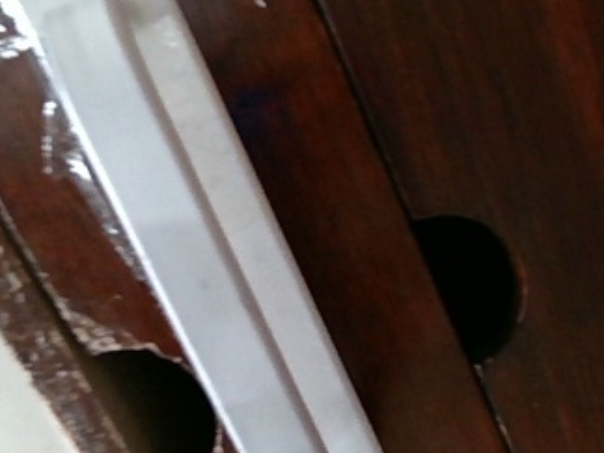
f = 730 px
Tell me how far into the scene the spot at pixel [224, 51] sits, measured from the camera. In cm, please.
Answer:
16.6 centimeters.
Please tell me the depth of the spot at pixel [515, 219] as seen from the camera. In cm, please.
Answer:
17.9 centimeters.
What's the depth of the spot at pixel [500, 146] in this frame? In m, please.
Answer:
0.175 meters.
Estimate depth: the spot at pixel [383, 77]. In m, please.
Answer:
0.170 meters.
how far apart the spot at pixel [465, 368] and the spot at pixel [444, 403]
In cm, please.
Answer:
1.1 centimeters.
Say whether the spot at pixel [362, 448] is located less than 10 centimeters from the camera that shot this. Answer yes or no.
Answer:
No.
